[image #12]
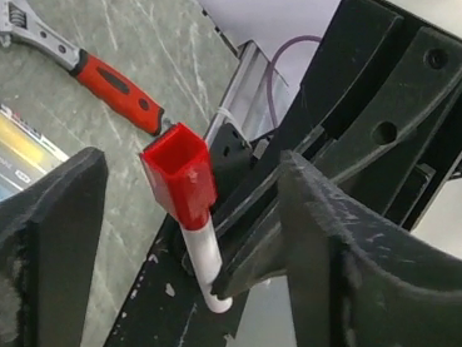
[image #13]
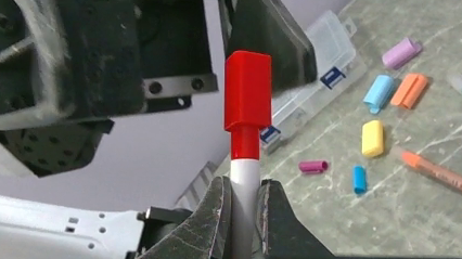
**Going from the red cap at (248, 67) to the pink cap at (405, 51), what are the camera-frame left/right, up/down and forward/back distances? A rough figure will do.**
Right 17 cm / up 7 cm / forward 41 cm

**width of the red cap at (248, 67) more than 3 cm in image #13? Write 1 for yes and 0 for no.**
0

